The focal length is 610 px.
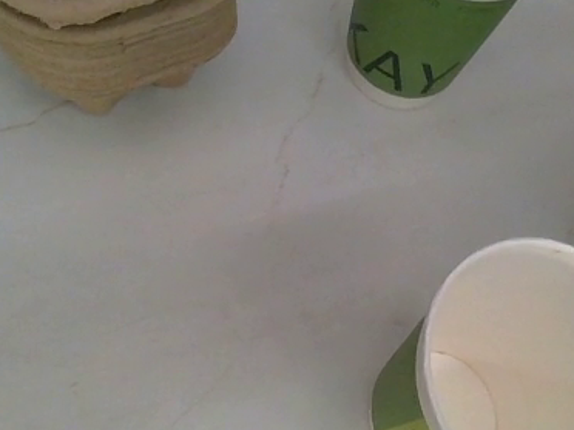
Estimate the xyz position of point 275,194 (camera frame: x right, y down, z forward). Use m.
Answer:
(-0.005, -0.010, 0.312)

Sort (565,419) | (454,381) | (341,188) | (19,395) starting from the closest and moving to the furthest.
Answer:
(565,419), (19,395), (454,381), (341,188)

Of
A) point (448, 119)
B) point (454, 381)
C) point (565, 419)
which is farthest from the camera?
point (448, 119)

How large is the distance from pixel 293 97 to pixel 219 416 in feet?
0.57

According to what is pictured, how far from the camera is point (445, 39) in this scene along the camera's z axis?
0.946ft

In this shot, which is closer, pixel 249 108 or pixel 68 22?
pixel 68 22

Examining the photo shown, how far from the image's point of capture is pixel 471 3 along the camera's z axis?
0.26m

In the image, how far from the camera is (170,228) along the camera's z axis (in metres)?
0.30

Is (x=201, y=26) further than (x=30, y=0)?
Yes

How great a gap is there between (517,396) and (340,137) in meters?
0.16

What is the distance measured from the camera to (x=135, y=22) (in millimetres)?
245

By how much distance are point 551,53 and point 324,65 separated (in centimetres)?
15.5

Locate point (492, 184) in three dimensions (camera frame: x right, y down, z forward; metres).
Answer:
(0.116, -0.017, 0.336)

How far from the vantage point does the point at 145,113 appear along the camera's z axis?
0.32 meters

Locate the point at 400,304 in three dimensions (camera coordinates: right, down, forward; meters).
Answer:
(0.056, 0.044, 0.296)

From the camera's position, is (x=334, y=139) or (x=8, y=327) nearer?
(x=8, y=327)

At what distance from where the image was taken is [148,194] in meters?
0.30

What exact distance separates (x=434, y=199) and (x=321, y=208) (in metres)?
0.06

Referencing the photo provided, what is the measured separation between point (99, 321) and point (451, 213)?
0.18 metres

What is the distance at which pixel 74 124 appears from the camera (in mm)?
314

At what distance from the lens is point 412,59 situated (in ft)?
1.00

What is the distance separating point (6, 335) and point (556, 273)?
0.22m

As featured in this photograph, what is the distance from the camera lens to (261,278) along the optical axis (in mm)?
292
